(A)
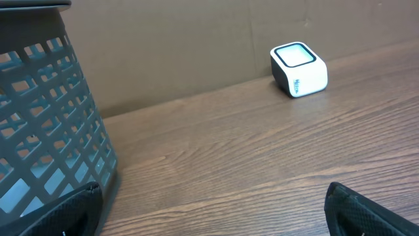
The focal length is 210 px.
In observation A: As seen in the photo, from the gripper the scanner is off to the right.
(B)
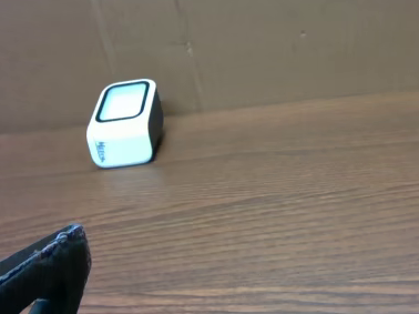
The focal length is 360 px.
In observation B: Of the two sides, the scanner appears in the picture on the left.
